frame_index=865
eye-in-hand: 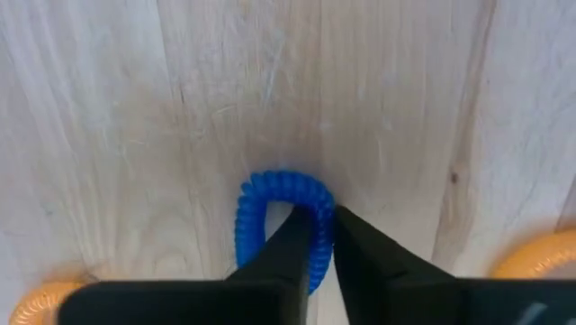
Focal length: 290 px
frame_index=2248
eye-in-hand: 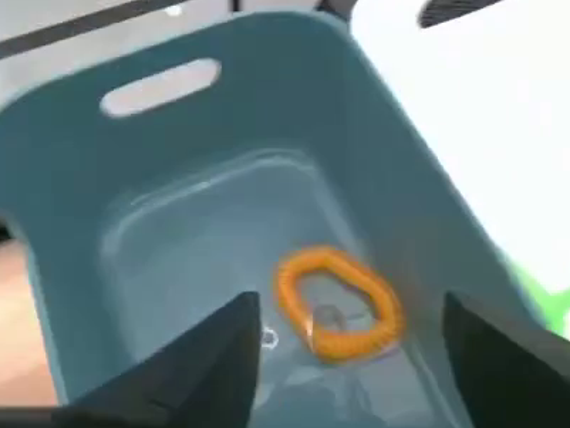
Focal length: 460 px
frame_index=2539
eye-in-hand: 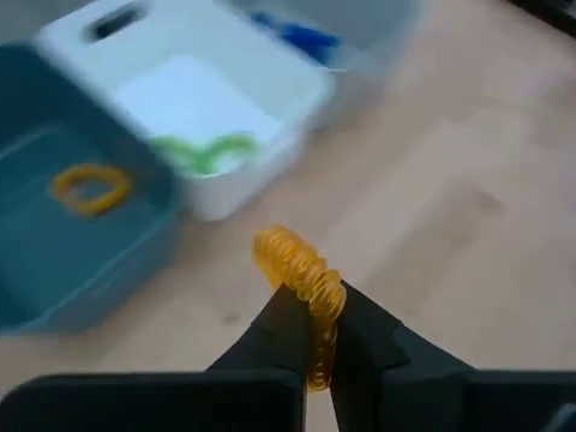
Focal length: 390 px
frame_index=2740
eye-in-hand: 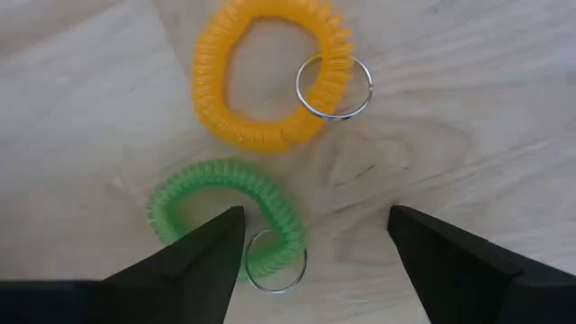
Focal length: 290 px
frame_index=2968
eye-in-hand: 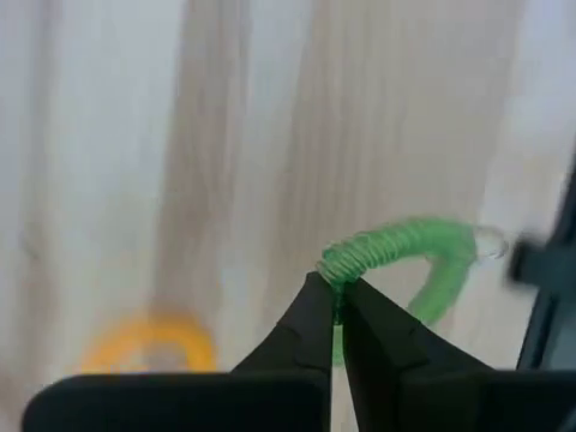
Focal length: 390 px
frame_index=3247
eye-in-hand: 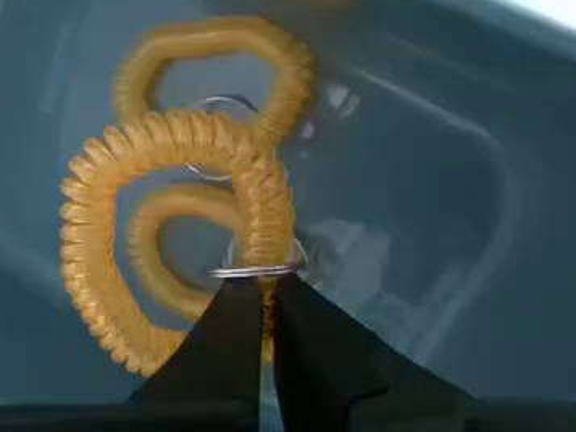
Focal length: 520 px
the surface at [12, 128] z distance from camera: 166 millimeters.
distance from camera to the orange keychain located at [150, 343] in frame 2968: 158 millimeters.
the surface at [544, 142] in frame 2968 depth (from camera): 176 millimeters.
